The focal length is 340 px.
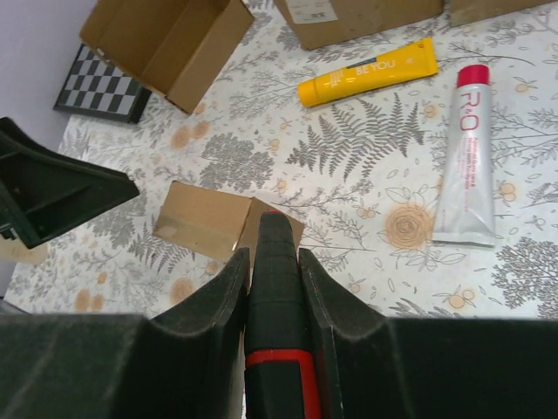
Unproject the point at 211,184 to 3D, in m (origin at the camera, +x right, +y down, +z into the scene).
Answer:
(-0.093, -0.039, 0.470)

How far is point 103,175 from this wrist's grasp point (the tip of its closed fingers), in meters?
0.18

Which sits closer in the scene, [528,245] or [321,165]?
[528,245]

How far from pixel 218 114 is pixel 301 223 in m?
0.23

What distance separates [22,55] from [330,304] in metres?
0.89

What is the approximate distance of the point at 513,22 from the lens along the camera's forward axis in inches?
12.88

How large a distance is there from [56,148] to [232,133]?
524 mm

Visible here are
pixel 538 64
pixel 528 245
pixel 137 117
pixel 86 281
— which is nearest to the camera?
pixel 528 245

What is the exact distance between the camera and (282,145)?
0.43 m

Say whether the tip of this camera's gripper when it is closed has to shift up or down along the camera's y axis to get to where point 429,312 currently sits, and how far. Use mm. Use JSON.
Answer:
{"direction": "down", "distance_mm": 67}

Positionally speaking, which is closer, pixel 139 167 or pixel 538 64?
pixel 538 64

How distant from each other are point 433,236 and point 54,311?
0.60 m

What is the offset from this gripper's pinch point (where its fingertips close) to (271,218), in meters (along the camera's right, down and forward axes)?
(-0.002, -0.017, 0.021)

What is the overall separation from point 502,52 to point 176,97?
0.41m

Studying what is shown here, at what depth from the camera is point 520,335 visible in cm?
3.2

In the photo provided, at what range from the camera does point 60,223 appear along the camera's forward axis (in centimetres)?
25.3

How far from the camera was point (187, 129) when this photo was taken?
20.73 inches

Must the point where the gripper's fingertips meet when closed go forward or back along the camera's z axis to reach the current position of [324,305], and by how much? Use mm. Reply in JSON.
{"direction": "back", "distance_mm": 63}

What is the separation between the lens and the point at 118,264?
1.711ft

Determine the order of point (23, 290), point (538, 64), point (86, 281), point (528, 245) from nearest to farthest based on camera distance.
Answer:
1. point (528, 245)
2. point (538, 64)
3. point (86, 281)
4. point (23, 290)

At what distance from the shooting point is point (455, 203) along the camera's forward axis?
29.8cm

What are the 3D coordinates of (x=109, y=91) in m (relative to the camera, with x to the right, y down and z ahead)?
(-0.321, -0.230, 0.641)

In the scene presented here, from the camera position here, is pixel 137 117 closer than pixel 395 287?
No

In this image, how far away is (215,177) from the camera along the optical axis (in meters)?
0.47

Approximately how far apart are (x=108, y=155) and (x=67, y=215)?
40.9cm

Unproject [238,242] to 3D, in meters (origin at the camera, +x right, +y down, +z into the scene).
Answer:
(-0.035, 0.025, 0.293)

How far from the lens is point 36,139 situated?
0.73 metres
